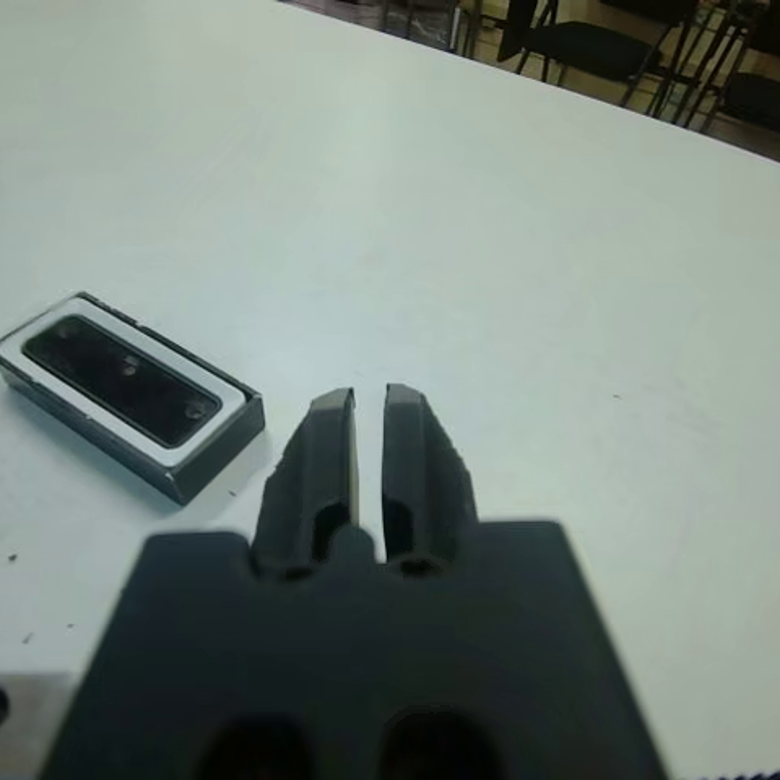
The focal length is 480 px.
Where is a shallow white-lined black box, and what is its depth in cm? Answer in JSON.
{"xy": [129, 389], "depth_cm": 19.2}
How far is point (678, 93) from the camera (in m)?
2.056
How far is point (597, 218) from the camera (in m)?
0.359
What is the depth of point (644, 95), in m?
2.133
